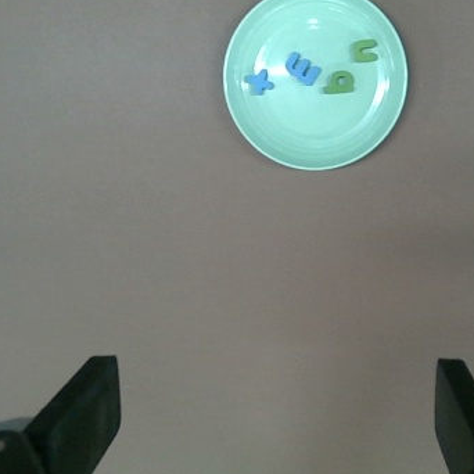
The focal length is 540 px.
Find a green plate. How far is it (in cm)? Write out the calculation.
Position in the image: (313, 132)
Edges: (223, 77), (408, 77)
Apparent size = 408 - 223 = 185 px
Actual size: about 20.0 cm
Distance = focal length * actual size / apparent size = 540 * 20.0 / 185 = 58.4 cm
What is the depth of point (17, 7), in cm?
60.9
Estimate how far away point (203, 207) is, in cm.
63.6
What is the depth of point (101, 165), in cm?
63.4
